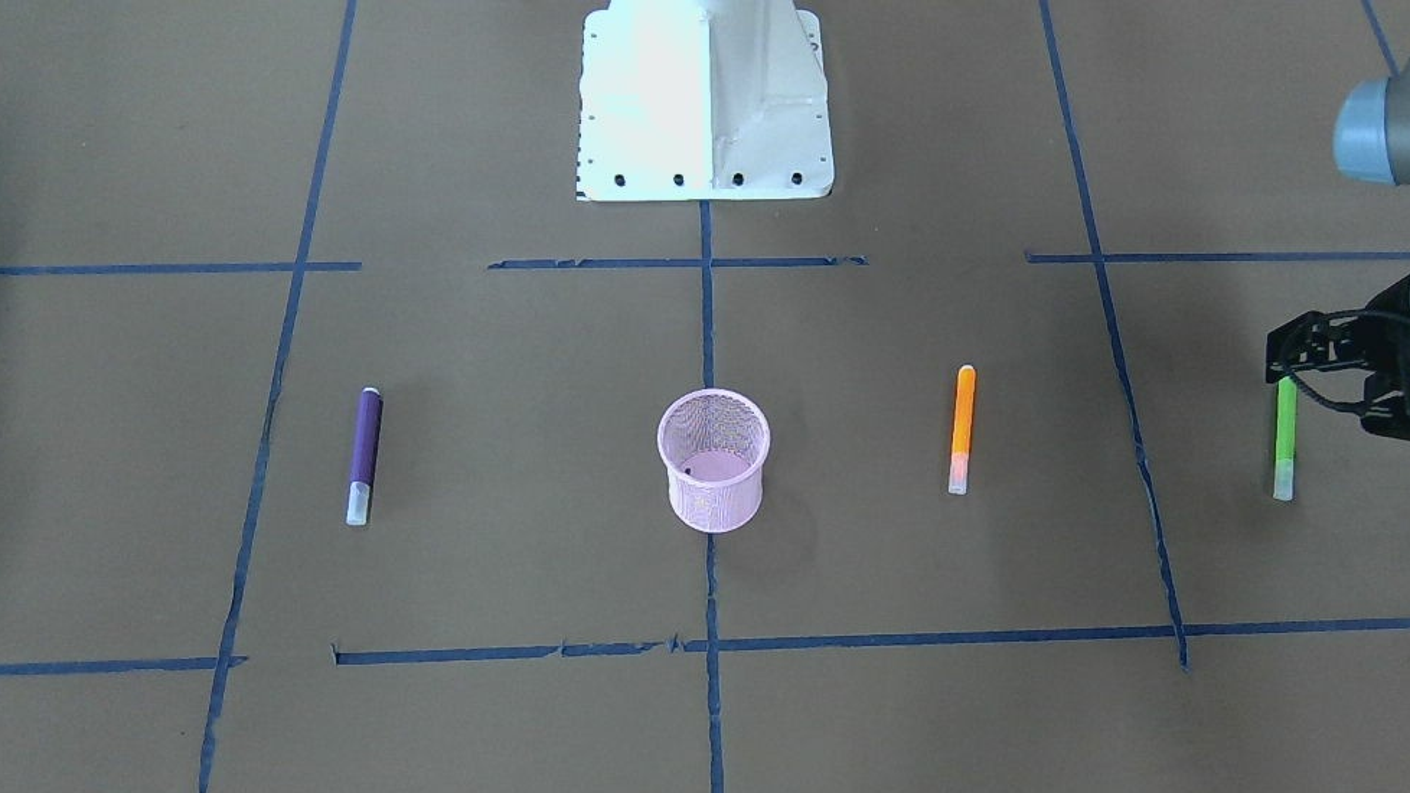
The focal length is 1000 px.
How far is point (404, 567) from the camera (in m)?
0.851
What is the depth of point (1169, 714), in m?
0.830
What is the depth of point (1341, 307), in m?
1.013
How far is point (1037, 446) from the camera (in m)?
0.928
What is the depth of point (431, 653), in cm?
82.0
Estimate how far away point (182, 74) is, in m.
1.068
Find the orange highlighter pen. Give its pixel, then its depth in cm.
(963, 430), 92.1 cm
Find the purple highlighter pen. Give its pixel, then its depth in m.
(369, 414), 0.900 m
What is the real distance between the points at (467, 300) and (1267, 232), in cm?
82.4
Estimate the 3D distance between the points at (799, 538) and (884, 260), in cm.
32.1
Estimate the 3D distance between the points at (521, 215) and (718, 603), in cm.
46.6
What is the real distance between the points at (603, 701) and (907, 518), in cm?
30.9
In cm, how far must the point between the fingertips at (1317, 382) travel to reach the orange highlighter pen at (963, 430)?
31.8
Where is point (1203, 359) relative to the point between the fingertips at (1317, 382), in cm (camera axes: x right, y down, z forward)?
-7.1, -3.3, 7.5
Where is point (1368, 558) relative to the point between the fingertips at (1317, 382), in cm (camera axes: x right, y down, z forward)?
4.3, 15.8, -0.6
